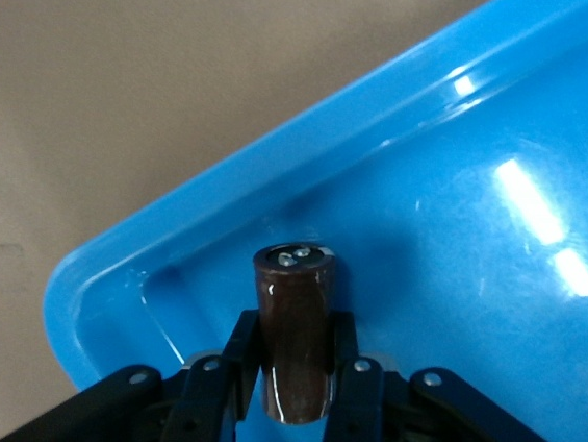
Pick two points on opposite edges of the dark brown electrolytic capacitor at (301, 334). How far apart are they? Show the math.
Real size: about 2.5 cm
Endpoints: (261, 334), (332, 334)
Size in pixels = 332 - 261 = 71 px
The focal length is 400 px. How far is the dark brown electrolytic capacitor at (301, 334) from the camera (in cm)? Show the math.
Depth = focal length * real size / size in pixels = 400 * 2.5 / 71 = 14.1 cm
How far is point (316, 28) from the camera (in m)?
0.142
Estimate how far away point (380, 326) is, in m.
0.161
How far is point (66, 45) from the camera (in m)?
0.158
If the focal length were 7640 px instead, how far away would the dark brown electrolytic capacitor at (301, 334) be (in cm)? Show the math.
Depth = focal length * real size / size in pixels = 7640 * 2.5 / 71 = 269.0 cm
